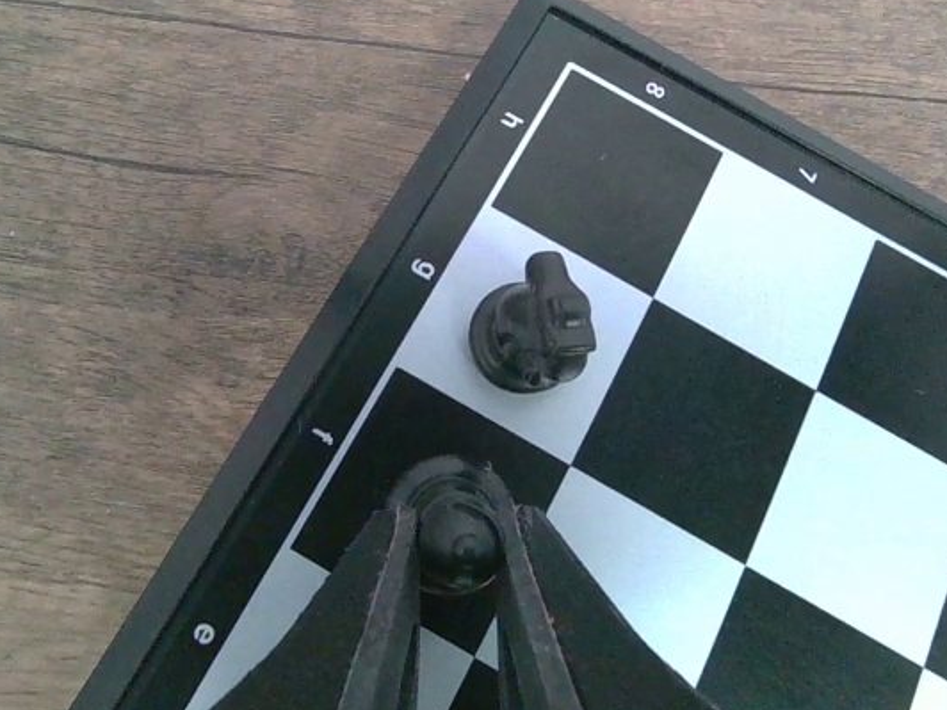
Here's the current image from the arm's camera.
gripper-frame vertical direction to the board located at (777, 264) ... up
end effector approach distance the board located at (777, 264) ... 4.1 centimeters
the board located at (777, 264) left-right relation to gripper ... right
